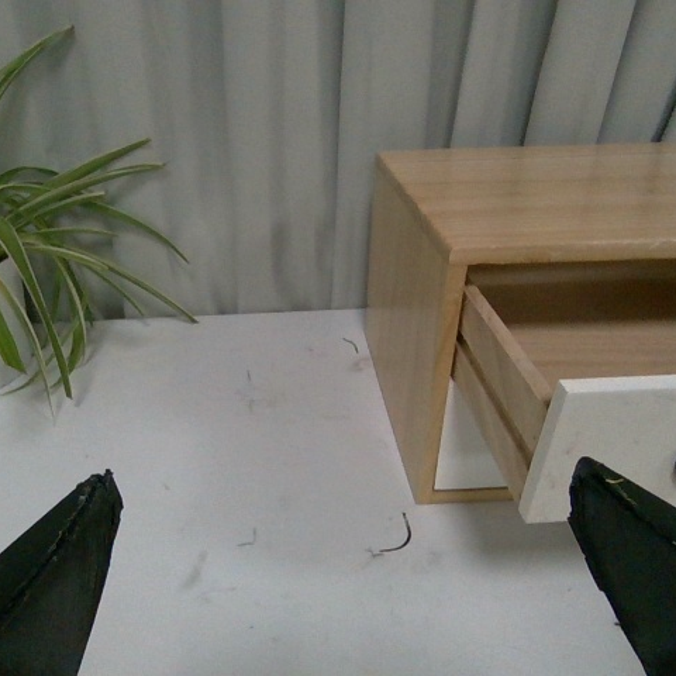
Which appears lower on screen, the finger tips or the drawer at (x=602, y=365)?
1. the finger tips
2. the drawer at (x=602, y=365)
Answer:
1
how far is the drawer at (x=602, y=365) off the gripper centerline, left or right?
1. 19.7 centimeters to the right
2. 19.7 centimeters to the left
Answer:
1
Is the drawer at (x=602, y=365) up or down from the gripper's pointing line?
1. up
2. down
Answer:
2
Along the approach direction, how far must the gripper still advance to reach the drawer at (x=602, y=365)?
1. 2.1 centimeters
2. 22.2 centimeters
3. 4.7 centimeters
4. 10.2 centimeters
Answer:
2
